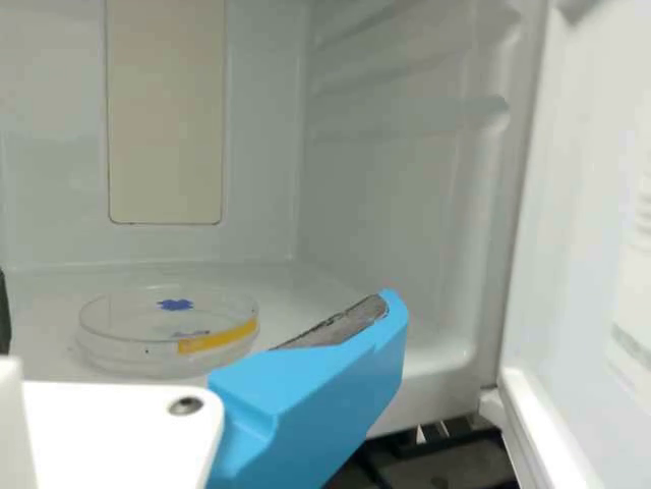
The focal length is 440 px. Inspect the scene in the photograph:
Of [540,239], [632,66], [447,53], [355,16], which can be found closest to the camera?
[632,66]

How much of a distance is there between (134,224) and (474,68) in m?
0.314

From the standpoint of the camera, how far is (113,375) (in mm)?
216

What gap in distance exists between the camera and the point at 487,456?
0.795 feet

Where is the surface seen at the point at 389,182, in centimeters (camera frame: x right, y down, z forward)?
(4.4, -4.5, 32.4)

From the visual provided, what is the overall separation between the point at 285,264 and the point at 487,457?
0.870ft

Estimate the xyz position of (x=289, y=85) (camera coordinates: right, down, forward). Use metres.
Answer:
(-0.040, -0.158, 0.441)

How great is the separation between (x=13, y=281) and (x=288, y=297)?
215 millimetres

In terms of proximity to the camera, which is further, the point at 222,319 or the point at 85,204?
the point at 85,204

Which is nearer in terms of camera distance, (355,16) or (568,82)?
(568,82)

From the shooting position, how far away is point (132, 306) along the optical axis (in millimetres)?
299

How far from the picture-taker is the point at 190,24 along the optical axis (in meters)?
0.399

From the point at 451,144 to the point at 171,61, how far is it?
10.69 inches

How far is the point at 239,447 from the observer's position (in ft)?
0.219

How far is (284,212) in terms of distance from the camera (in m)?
0.459

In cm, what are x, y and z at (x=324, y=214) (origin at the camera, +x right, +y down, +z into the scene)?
(-0.4, -2.8, 41.3)

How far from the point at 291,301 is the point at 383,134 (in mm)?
144

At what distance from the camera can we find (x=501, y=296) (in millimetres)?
246

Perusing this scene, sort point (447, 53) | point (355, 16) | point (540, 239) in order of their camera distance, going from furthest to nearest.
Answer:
point (355, 16) → point (447, 53) → point (540, 239)

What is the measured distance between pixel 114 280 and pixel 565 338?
1.081 ft

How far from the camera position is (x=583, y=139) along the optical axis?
177 mm

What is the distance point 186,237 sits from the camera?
42.7 cm
